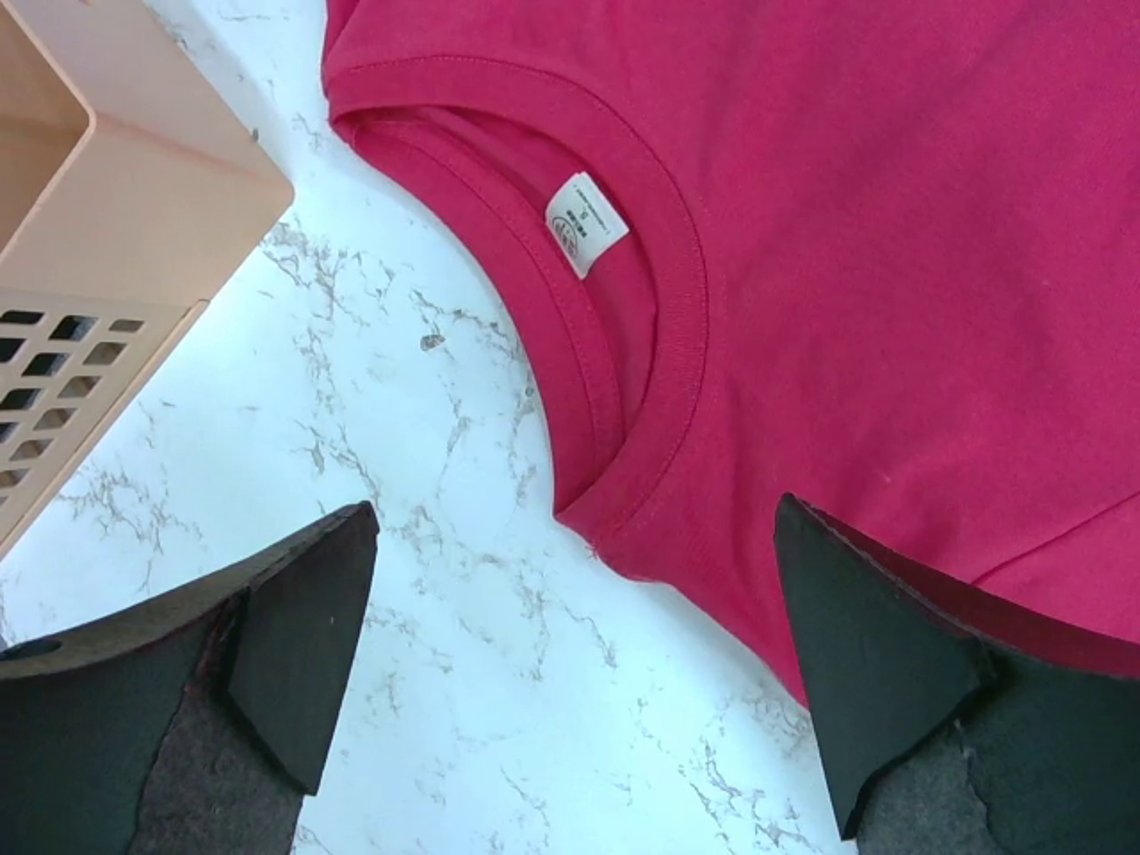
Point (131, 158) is 73 mm above the table.
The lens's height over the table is 248 mm.
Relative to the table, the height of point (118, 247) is 56 mm.
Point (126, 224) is 59 mm above the table.
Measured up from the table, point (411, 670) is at 0 mm.
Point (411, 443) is 0 mm above the table.
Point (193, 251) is 27 mm above the table.
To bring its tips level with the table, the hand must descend 108 mm.
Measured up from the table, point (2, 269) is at 86 mm.
